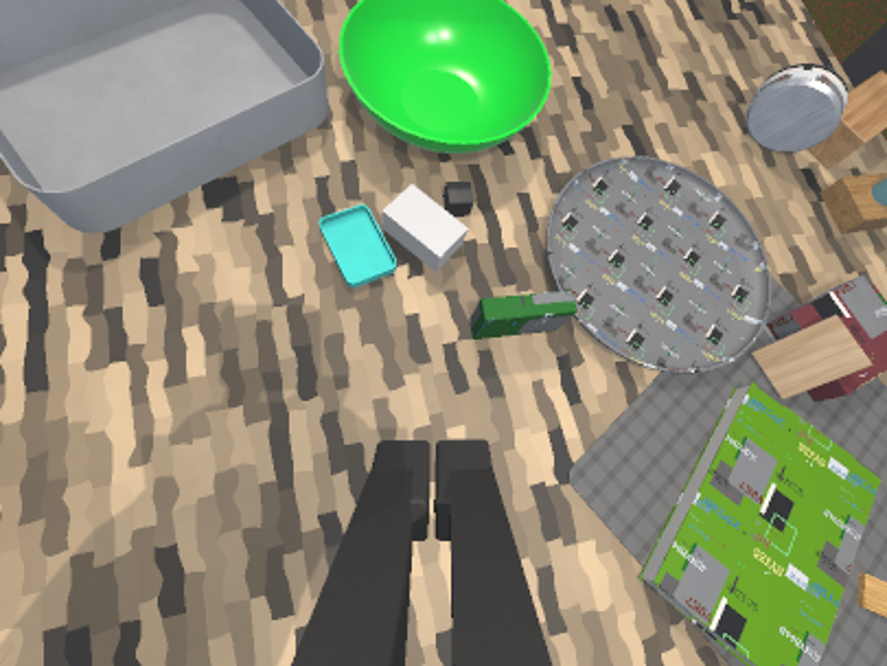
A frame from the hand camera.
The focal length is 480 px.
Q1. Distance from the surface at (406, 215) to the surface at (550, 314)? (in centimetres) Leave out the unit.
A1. 14.7

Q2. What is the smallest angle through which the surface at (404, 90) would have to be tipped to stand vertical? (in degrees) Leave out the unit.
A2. 86

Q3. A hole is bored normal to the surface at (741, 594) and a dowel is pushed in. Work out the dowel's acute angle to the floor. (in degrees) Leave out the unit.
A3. 90

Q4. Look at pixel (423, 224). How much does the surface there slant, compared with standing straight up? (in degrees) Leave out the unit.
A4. 89

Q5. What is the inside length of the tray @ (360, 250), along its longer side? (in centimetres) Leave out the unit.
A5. 6.5

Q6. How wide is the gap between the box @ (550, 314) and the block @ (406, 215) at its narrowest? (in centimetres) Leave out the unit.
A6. 5.2

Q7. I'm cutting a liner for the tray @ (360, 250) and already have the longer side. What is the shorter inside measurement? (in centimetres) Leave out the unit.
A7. 4.3

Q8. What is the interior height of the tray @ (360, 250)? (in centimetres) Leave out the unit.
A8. 0.8

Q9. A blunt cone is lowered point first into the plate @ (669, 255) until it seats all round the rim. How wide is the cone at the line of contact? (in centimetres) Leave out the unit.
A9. 21.9

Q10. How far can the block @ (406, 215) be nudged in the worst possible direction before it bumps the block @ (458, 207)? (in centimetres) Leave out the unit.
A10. 1.1

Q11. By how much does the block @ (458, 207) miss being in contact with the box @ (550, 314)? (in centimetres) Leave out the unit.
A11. 10.2

